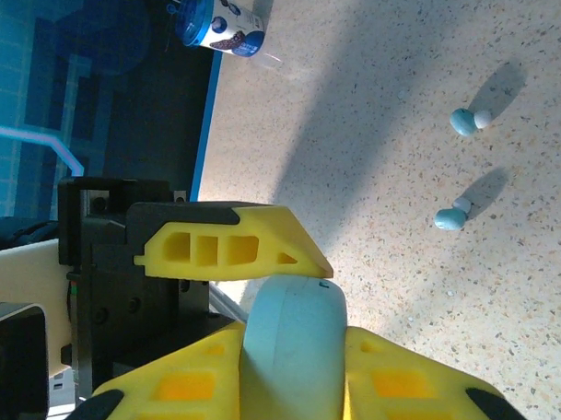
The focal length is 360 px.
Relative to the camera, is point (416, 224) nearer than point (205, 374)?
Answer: No.
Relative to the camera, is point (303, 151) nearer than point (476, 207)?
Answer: No.
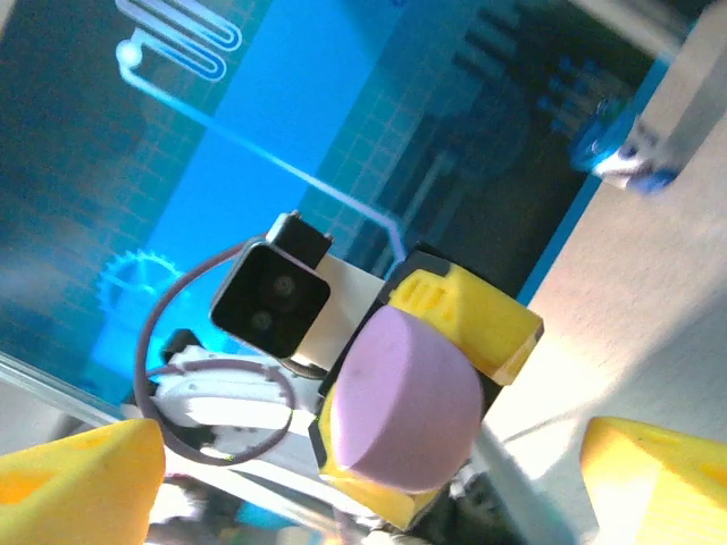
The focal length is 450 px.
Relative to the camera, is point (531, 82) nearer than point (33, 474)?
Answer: No.
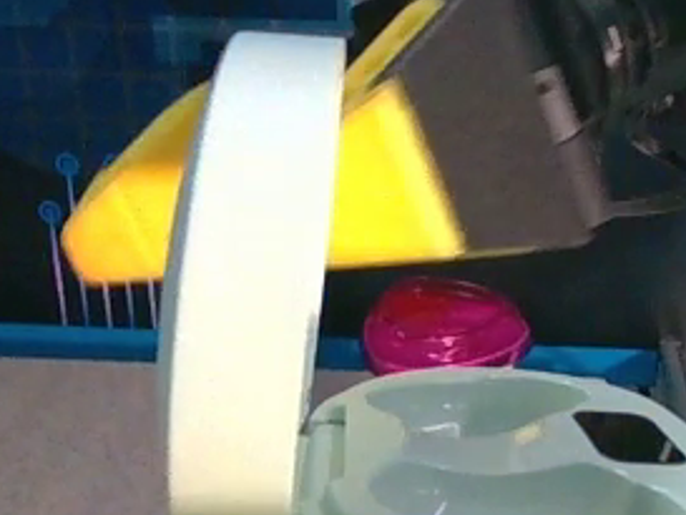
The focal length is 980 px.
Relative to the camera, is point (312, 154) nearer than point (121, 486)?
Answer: Yes.
